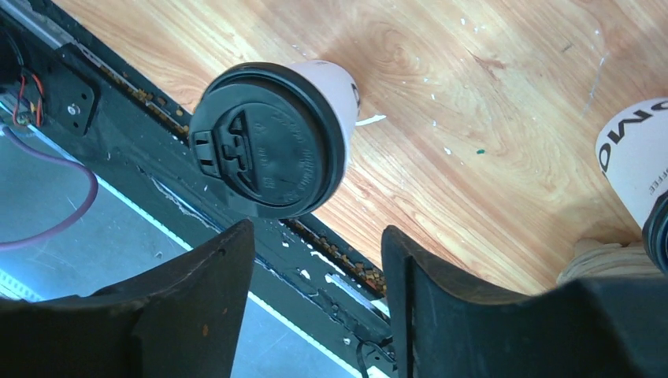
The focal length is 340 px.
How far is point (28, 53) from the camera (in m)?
0.33
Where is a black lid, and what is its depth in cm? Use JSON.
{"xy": [268, 146], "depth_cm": 17.6}
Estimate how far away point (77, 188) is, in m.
0.41
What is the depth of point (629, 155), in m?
0.20
